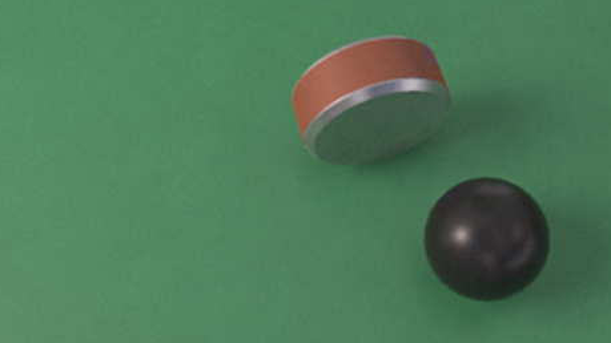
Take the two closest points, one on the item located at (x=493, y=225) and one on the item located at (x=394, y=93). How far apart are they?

0.041 m.

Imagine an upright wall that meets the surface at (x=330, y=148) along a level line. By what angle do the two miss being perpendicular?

90 deg.

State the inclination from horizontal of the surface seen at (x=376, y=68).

0 deg.

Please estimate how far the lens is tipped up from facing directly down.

25 deg.

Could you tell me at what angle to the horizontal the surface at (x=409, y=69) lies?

24 deg.

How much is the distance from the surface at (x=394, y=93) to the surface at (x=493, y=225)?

0.083 m.

